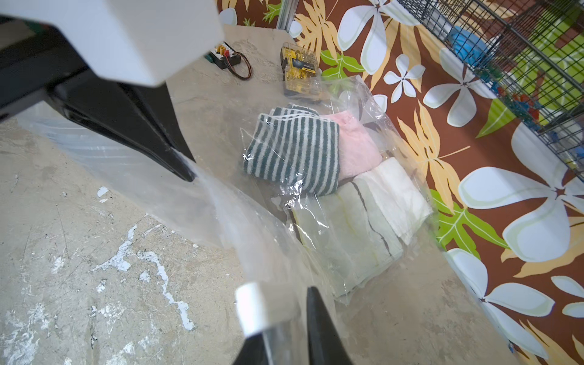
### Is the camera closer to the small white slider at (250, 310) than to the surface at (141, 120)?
Yes

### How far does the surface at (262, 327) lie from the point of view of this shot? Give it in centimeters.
Around 6 cm.

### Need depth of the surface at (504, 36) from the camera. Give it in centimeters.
I'd say 34 cm.

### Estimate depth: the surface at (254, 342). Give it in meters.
Depth: 0.06 m.

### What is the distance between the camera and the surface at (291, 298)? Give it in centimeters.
8 cm from the camera.

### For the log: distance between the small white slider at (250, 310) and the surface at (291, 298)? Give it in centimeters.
That's roughly 2 cm.

